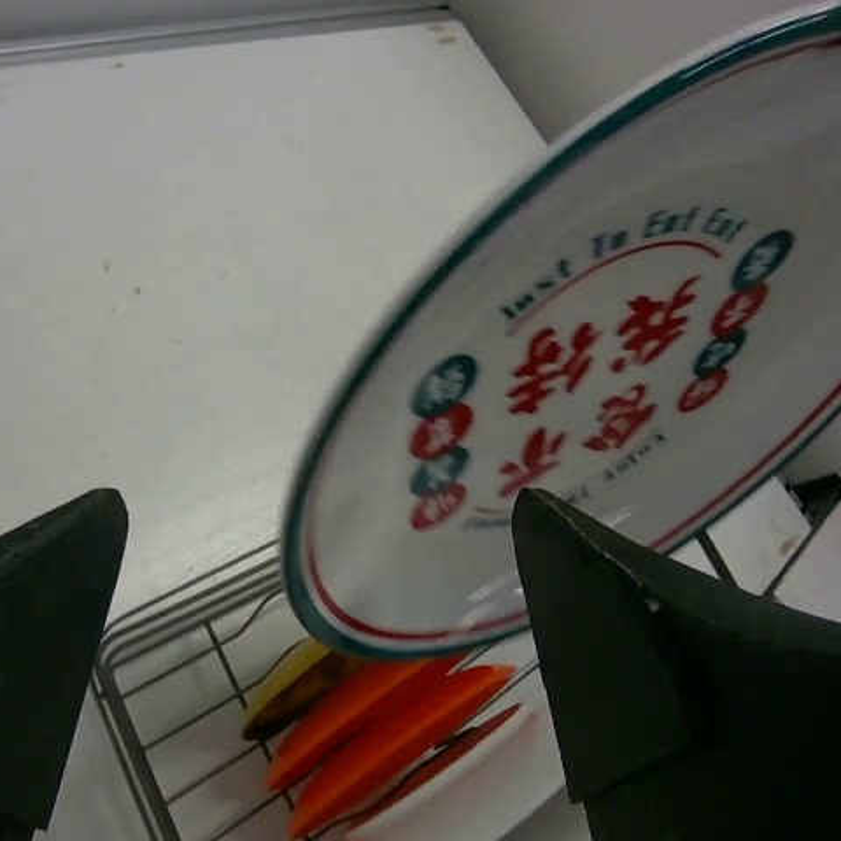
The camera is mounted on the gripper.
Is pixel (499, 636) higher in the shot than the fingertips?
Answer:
no
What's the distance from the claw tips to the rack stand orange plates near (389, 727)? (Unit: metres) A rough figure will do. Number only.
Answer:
0.20
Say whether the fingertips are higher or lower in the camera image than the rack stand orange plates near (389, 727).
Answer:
higher
